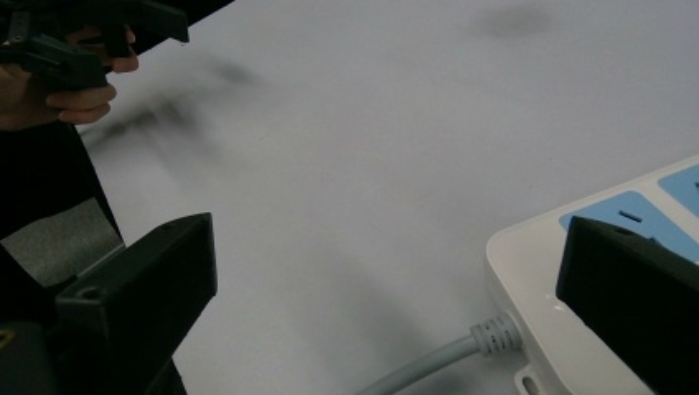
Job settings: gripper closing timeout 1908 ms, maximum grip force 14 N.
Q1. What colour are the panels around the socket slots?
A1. Light blue

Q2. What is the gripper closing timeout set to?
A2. 1908 ms

Q3. Identify the one closer to the camera: the power strip seen at (528, 265) or the spot at (614, 346). Tell me briefly.
A3. the spot at (614, 346)

Q4. Check if the spot at (396, 252) is closer to camera than the spot at (261, 145).
A4. yes

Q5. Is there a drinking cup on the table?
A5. No, there is no cup in view.

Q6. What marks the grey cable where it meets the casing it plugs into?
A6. Ridges and slots

Q7. what depth is the spot at (328, 311) at
Tell me briefly.
A7. Somewhere near 18.3 cm.

